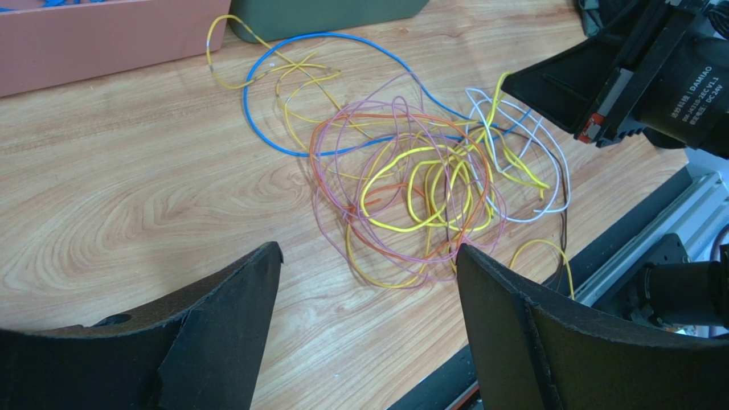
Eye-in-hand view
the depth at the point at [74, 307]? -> Roughly 7.3 inches.
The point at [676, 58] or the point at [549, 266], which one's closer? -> The point at [676, 58] is nearer.
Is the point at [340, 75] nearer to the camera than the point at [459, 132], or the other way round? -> The point at [340, 75] is closer.
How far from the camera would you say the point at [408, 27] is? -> Roughly 13.2 inches.
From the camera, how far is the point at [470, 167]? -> 12.9 inches or so.
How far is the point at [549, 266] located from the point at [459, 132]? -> approx 6.0 inches
